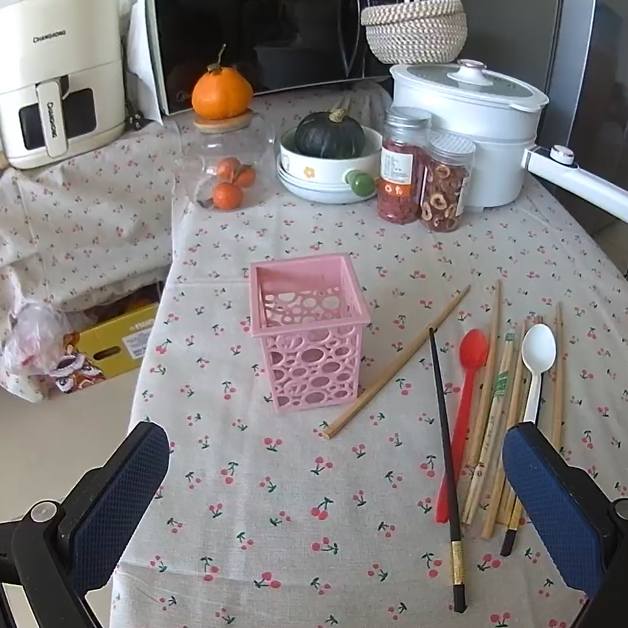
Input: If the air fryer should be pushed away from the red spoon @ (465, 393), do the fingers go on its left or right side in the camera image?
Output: Right.
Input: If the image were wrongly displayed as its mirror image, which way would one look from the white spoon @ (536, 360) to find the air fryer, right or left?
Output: Right.
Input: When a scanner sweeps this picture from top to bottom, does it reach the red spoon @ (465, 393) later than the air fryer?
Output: Yes.
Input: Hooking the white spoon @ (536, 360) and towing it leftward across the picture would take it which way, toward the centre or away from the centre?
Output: Toward the centre.
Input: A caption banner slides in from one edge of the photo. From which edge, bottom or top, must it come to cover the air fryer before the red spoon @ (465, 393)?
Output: Top.
